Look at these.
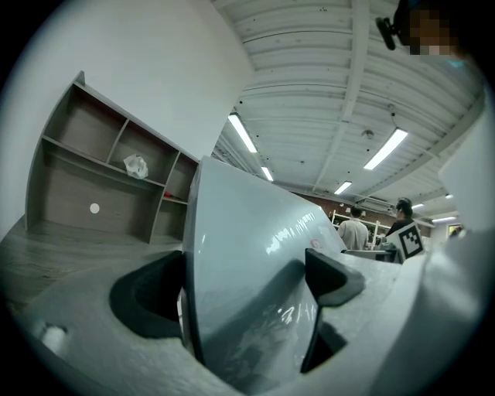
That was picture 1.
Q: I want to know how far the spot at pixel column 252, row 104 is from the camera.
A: 1.770 meters
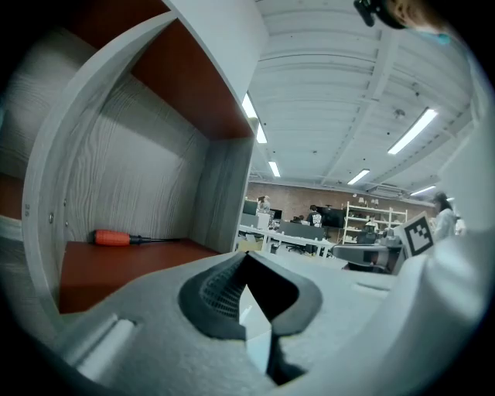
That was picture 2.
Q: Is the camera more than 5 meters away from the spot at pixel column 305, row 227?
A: no
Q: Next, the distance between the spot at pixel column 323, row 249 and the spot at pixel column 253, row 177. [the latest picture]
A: 4.089 meters
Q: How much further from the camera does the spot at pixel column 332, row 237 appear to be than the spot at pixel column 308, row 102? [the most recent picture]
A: 2.506 meters
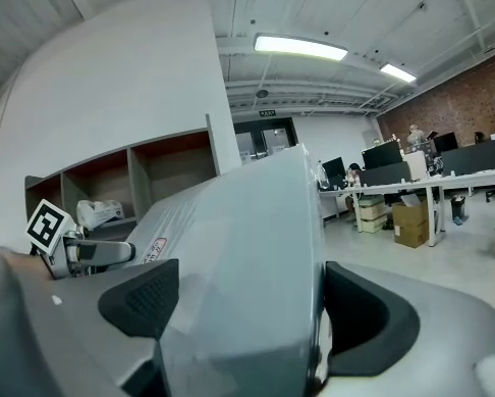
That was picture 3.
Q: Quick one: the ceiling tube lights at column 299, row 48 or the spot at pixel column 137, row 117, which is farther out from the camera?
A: the ceiling tube lights at column 299, row 48
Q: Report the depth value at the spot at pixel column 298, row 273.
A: 0.062 meters
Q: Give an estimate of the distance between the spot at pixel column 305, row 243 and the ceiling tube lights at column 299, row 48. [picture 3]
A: 1.957 meters
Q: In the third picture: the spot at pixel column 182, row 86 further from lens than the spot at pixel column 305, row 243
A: yes
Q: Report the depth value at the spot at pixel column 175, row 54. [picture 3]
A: 0.515 meters
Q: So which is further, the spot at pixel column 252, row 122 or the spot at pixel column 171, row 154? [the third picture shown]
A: the spot at pixel column 252, row 122
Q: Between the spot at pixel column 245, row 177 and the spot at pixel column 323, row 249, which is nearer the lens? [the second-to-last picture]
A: the spot at pixel column 245, row 177
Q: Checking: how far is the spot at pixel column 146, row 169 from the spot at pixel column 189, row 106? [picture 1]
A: 0.530 meters
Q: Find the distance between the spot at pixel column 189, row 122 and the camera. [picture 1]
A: 0.678 meters
